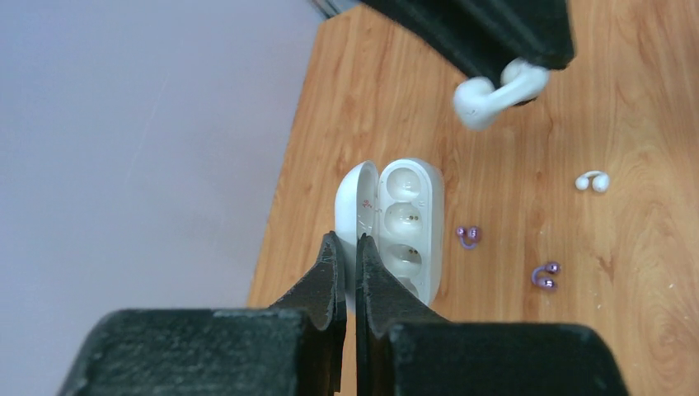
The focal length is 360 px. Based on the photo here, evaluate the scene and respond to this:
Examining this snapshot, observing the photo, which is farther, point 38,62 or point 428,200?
point 38,62

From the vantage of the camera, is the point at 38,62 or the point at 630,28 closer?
the point at 630,28

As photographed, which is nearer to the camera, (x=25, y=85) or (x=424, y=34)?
(x=424, y=34)

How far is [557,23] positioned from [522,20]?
1.2 centimetres

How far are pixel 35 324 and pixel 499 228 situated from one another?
521mm

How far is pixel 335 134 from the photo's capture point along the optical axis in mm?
614

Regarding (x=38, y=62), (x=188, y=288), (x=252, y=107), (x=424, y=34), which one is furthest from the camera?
(x=252, y=107)

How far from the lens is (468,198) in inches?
16.64

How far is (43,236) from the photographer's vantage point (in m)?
0.398

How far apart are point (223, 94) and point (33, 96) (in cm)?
24.6

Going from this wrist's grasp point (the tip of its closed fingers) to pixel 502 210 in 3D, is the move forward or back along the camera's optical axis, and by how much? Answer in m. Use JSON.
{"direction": "forward", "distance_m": 0.243}

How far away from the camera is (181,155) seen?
0.527 metres

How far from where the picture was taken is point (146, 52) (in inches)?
19.51

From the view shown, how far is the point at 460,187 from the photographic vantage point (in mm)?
433

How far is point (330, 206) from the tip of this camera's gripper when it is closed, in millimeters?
410

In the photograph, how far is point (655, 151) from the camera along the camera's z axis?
326mm

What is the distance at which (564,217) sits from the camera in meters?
0.353

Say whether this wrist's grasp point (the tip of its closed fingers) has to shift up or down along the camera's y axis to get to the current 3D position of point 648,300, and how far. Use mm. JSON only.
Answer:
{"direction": "down", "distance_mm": 65}

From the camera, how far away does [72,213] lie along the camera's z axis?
1.380 ft

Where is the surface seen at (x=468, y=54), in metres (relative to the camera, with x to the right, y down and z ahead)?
(0.036, -0.047, 0.113)

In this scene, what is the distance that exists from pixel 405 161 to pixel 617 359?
0.942ft

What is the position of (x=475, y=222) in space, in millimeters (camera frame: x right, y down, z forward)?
(136, 24, 407)

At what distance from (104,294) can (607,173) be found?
58.6 centimetres

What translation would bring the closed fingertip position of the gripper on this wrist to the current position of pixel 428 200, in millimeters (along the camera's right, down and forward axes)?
(30, -18, -8)

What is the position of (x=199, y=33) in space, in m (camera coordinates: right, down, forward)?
(-0.247, -0.266, 0.559)

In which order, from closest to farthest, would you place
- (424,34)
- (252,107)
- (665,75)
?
1. (424,34)
2. (665,75)
3. (252,107)

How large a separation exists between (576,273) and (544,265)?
2.8 centimetres
